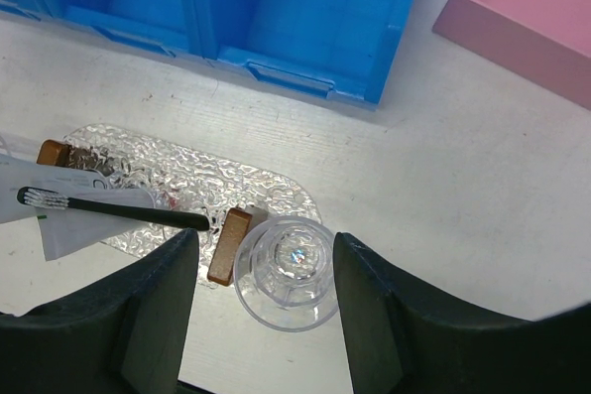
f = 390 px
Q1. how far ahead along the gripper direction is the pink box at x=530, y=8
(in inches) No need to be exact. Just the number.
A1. 10

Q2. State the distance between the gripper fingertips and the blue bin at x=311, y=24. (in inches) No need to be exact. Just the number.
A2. 11

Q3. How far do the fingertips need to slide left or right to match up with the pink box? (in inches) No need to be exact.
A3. right by 9

